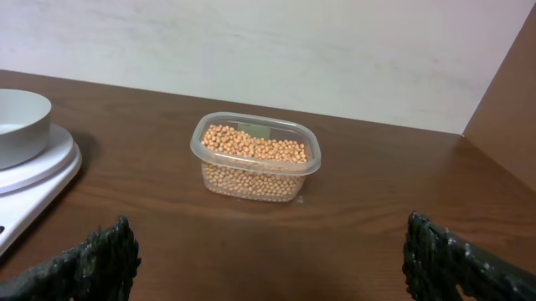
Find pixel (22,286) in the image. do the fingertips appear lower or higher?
higher
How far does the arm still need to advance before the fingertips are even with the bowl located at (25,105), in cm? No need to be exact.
about 24 cm
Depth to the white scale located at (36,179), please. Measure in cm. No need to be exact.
about 28 cm
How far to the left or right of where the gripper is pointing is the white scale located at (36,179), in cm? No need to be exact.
left 24 cm
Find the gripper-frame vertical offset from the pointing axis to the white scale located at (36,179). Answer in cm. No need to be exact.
down 7 cm
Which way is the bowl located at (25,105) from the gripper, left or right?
left
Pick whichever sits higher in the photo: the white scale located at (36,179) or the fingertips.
the white scale located at (36,179)
